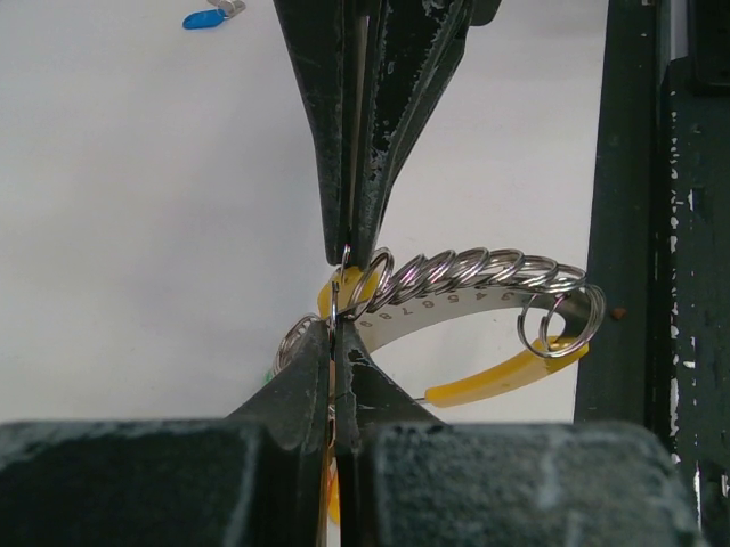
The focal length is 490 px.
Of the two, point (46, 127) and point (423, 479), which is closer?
point (423, 479)

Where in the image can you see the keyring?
(469, 274)

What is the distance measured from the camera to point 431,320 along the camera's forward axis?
0.143 meters

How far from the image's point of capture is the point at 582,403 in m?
0.248

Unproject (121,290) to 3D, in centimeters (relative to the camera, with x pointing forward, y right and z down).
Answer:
(33.2, -16.9, 1.1)

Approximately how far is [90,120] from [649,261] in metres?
0.460

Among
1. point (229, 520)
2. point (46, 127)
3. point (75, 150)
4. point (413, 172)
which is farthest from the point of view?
point (46, 127)

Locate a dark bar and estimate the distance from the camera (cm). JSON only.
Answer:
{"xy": [629, 205], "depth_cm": 30.3}

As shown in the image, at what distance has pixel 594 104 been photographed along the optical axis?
1.109 feet

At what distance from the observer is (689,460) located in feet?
0.727

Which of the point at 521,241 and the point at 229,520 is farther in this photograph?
the point at 521,241

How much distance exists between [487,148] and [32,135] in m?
0.412

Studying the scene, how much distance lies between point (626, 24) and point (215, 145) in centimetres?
32.6

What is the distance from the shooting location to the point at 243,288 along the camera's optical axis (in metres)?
0.313

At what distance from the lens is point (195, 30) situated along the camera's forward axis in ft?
1.571

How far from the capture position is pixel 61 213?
15.05 inches

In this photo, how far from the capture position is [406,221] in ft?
1.041

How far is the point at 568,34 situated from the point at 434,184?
0.552ft

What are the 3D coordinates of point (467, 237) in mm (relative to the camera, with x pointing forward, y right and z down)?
(304, 62, -22)

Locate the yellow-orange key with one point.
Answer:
(331, 499)
